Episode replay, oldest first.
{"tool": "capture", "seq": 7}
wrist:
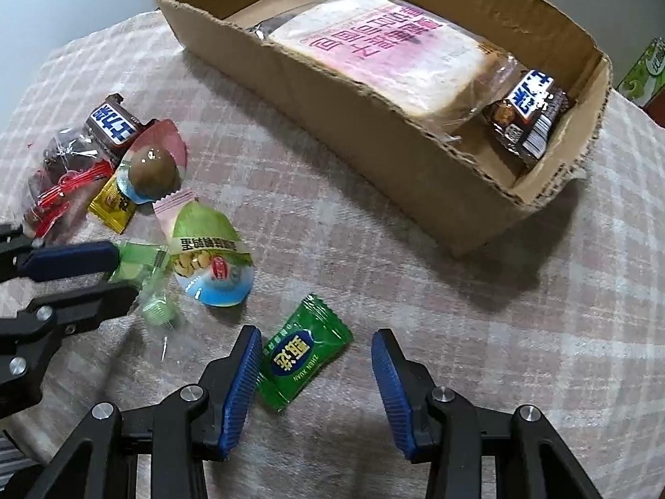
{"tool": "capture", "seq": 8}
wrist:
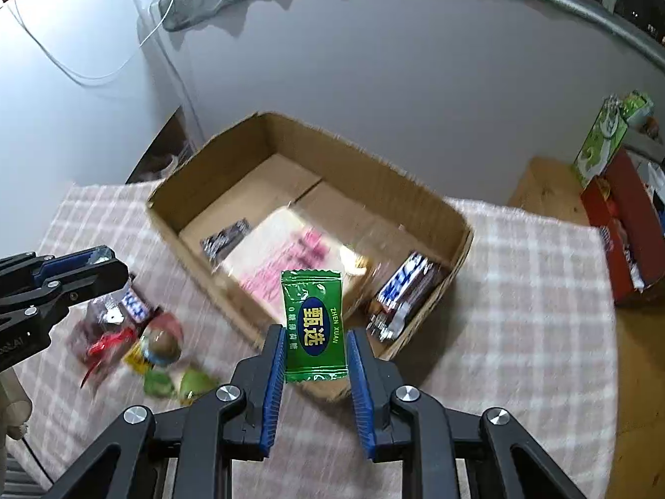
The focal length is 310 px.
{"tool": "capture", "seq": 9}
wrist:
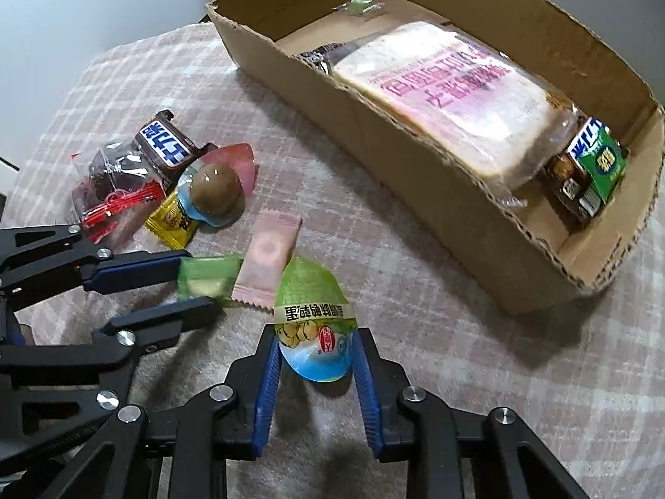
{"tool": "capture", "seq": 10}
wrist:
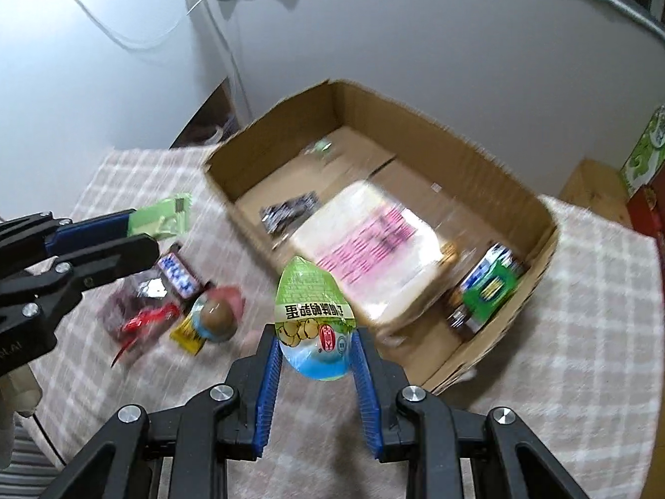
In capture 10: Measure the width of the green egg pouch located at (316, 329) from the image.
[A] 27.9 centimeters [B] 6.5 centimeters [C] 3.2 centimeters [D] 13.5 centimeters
[C] 3.2 centimeters
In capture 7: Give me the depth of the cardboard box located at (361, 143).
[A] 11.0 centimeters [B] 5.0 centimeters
[A] 11.0 centimeters
